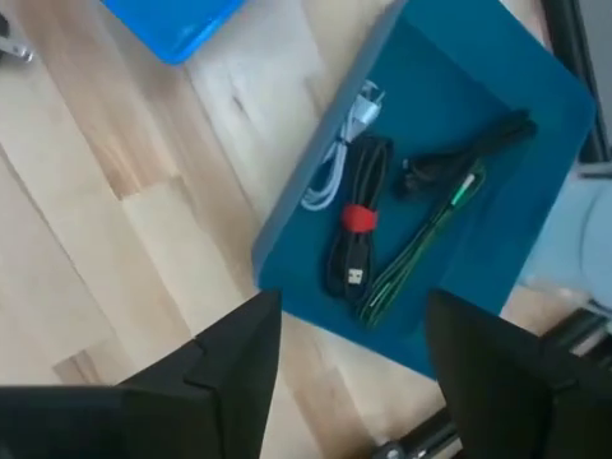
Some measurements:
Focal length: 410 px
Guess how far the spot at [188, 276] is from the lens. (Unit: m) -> 0.299 m
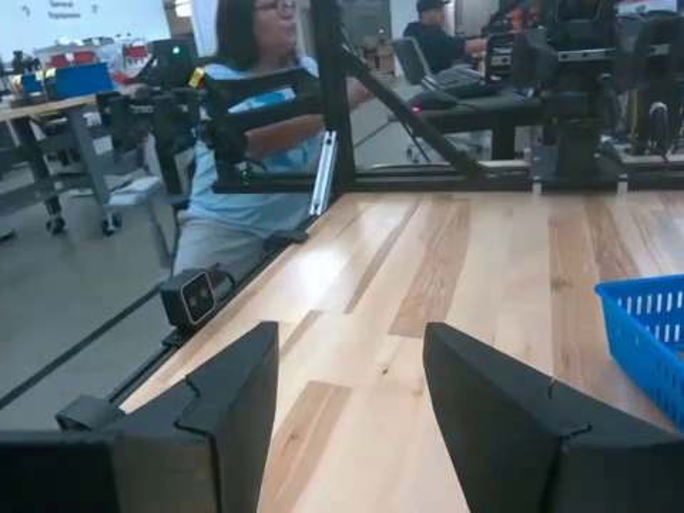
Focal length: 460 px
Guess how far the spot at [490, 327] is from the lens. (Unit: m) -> 0.417 m
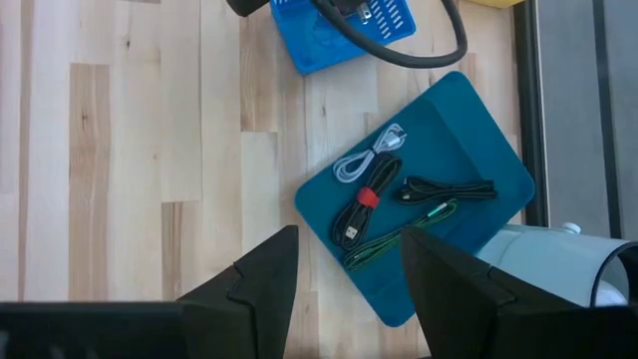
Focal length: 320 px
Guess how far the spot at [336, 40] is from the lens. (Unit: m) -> 0.414 m
